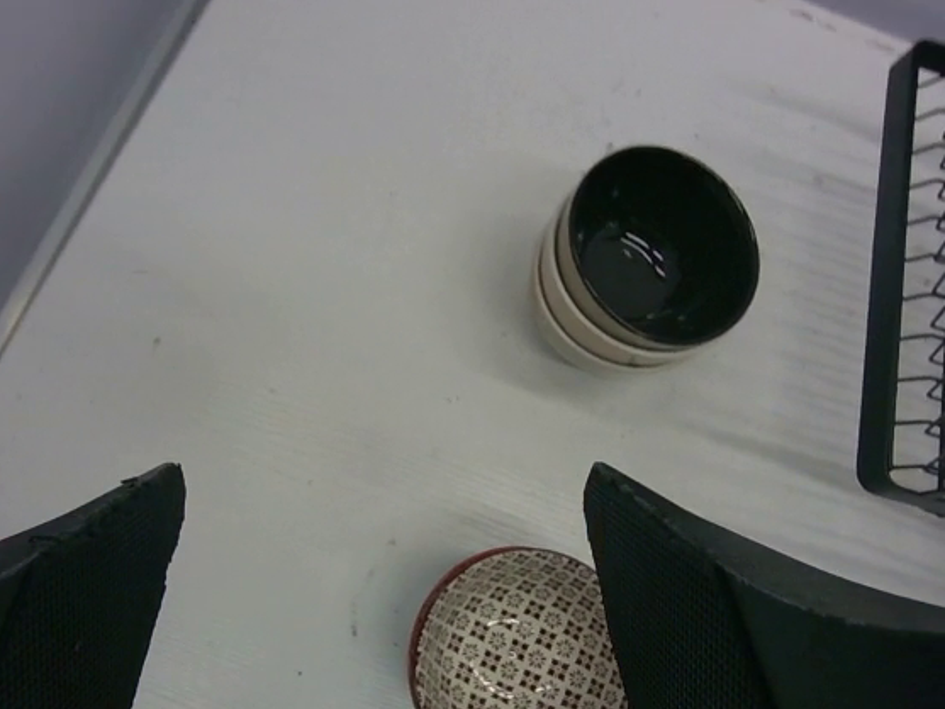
### How far apart sideways are the gripper tips and the reddish-brown patterned bowl at <516, 689>, and in what direction?
Options: 65 mm left | 65 mm right
65 mm right

### What distance along the pointing axis separates the jaws from the dark bowl at <660, 231>?
Options: 254 mm | 135 mm | 72 mm
254 mm

### Exercise: find the lateral displacement from the fingertips to the dark bowl at <660, 231>.
Options: 156 mm right | 156 mm left
156 mm right

### After going 30 mm forward, am I still short of the reddish-brown patterned bowl at <516, 689>?
Options: Yes | No
Yes

